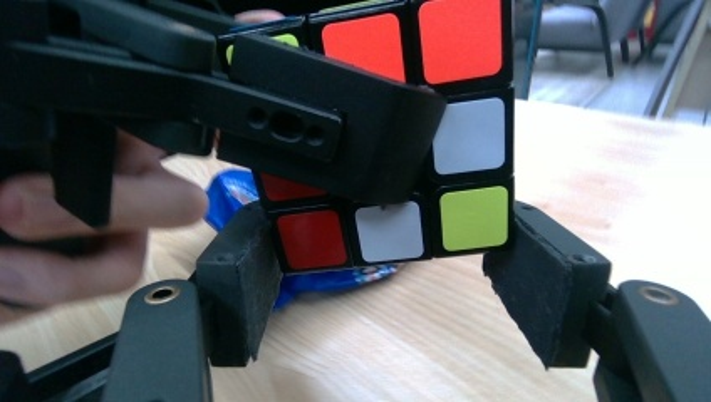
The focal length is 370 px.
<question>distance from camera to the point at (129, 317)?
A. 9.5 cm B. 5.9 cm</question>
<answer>B. 5.9 cm</answer>
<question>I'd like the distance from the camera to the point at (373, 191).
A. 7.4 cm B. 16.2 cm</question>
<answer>A. 7.4 cm</answer>
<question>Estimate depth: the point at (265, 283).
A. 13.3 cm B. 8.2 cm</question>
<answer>B. 8.2 cm</answer>
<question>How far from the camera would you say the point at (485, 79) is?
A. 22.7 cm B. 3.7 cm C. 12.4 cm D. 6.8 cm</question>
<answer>D. 6.8 cm</answer>
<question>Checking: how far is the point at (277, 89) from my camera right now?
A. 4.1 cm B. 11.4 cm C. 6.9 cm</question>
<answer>C. 6.9 cm</answer>
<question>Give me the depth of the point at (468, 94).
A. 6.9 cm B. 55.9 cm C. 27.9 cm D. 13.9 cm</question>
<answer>A. 6.9 cm</answer>
